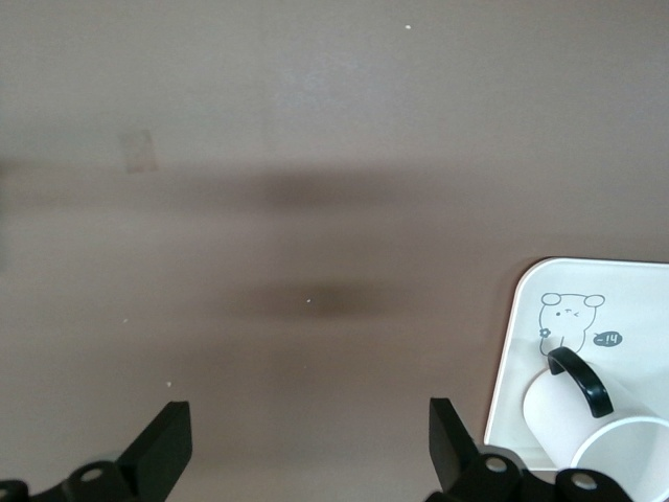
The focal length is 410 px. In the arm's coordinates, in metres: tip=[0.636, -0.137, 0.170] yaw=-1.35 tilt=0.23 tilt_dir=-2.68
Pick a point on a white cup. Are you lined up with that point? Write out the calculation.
White cup: pixel (638, 454)
Where the gripper would land: (312, 264)
Gap right in the image ≈ 0.274 m
Gap up in the image ≈ -0.168 m
Image right, in the arm's axes = (cos(yaw), sin(yaw)) = (cos(-1.35), sin(-1.35)) = (0.219, -0.976)
Image up, in the arm's axes = (-sin(yaw), cos(yaw)) = (0.976, 0.219)
Move = gap right × image right + gap up × image up = 0.274 × (0.219, -0.976) + (-0.168) × (0.976, 0.219) = (-0.104, -0.304) m
New position = tip + move = (0.636, -0.137) + (-0.104, -0.304) = (0.532, -0.441) m
Distance to move = √((-0.104)² + (-0.304)²) = 0.321 m
Lined up (within 0.02 m)? 0.321 ≥ 0.02, so no
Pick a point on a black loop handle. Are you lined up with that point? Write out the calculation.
Black loop handle: pixel (562, 360)
Where the gripper would land: (312, 264)
Gap right in the image ≈ 0.200 m
Gap up in the image ≈ -0.077 m
Image right, in the arm's axes = (cos(yaw), sin(yaw)) = (cos(-1.35), sin(-1.35)) = (0.219, -0.976)
Image up, in the arm's axes = (-sin(yaw), cos(yaw)) = (0.976, 0.219)
Move = gap right × image right + gap up × image up = 0.200 × (0.219, -0.976) + (-0.077) × (0.976, 0.219) = (-0.031, -0.212) m
New position = tip + move = (0.636, -0.137) + (-0.031, -0.212) = (0.605, -0.349) m
Distance to move = √((-0.031)² + (-0.212)²) = 0.214 m
Lined up (within 0.02 m)? 0.214 ≥ 0.02, so no
